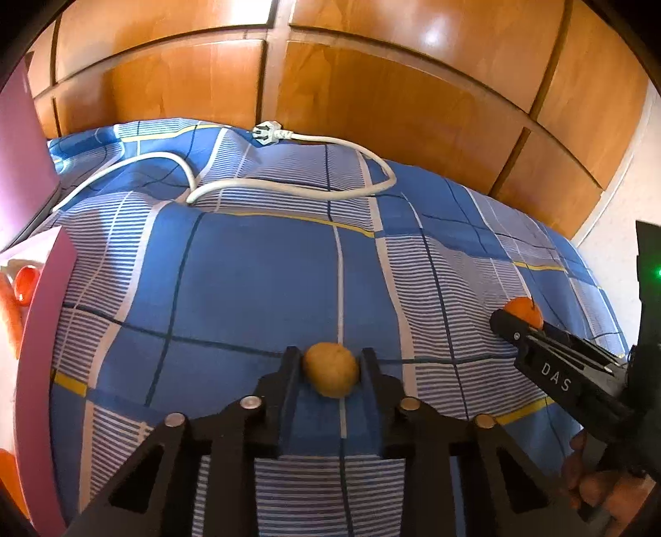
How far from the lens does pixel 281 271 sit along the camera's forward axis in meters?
0.152

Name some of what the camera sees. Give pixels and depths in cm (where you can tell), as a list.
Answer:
- small red tomato (27,283)
- blue checked bedspread (256,273): 14.7 cm
- carrot (10,318)
- pink tray (41,331)
- small tan round fruit (331,369): 10.9 cm

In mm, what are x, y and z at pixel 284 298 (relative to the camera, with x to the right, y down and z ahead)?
(-25, 6, 143)

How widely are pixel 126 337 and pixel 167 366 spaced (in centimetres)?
3.4

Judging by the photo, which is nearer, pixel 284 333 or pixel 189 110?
pixel 284 333

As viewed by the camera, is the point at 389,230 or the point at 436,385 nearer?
the point at 436,385

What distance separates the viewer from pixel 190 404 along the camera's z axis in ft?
0.325

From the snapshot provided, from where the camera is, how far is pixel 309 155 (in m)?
0.240

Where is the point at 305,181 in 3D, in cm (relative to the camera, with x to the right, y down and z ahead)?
(-2.1, -9.7, 21.7)

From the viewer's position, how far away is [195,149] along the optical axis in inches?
9.23

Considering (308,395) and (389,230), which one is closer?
(308,395)

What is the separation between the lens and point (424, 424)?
66mm

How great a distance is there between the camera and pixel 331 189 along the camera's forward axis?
0.219 meters

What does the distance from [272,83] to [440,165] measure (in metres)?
0.261

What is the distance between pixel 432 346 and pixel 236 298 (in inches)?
4.80

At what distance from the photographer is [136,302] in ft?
0.396

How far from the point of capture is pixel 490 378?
14.0cm

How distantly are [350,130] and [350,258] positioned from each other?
21.6 centimetres
